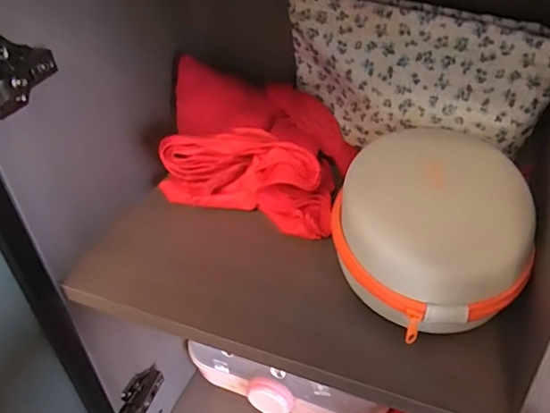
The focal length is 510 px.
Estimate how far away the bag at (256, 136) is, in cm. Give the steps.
Edges: (175, 105), (356, 155)
Physical size ≈ 18.6 cm
Size in the image = √((356 − 175)² + (155 − 105)²) = 188 px
Depth = focal length × physical size / size in the image = 510 × 18.6 / 188 = 50.5 cm
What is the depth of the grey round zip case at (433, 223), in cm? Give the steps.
Edges: (411, 128), (411, 343)
Physical size ≈ 17.1 cm
Size in the image = 343 − 128 = 215 px
Depth = focal length × physical size / size in the image = 510 × 17.1 / 215 = 40.6 cm
